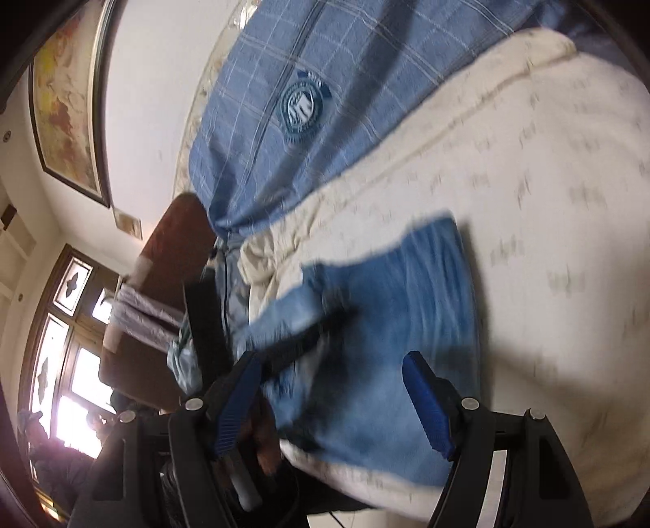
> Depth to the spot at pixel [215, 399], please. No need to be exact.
Approximately 7 cm.
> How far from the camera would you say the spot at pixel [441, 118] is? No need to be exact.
It's about 24 cm away.
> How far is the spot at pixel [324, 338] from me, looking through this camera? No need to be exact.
26 cm.
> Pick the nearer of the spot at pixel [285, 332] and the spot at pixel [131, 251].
The spot at pixel [285, 332], by the look of it.
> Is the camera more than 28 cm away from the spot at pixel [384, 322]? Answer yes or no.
no
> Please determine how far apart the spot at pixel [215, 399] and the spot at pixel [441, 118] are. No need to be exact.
35 cm or so.
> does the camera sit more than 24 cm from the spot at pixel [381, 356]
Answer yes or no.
no
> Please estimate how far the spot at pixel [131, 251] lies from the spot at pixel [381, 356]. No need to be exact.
Roughly 231 cm.
